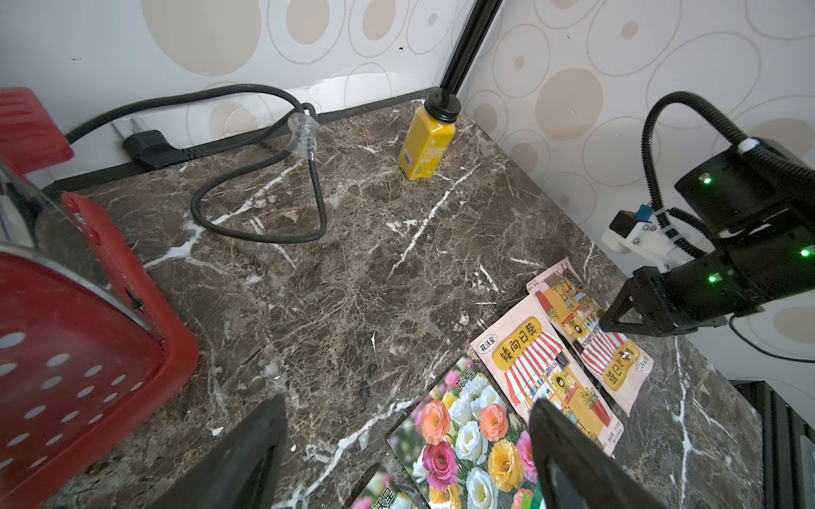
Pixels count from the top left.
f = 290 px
- Distance of the yellow bottle at pixel <431, 131> from the gripper fingertips in millimeters?
- 309 mm
- Say whether the flower packet at pixel <618, 363> is less than 320 mm from the pincer tips. (Y/N)
- N
